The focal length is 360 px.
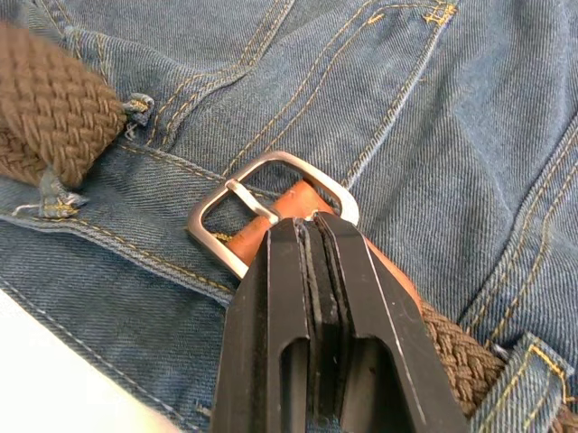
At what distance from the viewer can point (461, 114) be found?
0.142 meters

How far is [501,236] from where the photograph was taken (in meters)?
0.114

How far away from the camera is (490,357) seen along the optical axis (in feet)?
0.295

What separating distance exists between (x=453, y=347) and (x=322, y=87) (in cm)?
11.2

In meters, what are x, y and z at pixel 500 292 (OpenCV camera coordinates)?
(0.062, 0.024, 0.103)

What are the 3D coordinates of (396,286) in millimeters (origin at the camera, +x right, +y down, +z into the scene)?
(20, 14, 65)

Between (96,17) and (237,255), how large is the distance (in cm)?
16.0

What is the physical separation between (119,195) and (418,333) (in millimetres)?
106

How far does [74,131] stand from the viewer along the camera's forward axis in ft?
0.358

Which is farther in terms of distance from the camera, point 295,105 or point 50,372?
point 295,105

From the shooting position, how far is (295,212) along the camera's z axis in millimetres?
113

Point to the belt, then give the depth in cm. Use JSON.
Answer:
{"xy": [54, 107], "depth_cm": 10.5}

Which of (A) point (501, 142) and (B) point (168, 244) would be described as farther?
(A) point (501, 142)

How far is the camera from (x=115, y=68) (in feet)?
0.474

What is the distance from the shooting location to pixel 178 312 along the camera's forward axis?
0.106m

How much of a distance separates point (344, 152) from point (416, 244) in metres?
0.043

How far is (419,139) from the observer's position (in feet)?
0.448

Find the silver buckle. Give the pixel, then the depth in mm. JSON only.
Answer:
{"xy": [229, 185], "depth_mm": 119}

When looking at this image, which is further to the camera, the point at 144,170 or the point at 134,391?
the point at 144,170
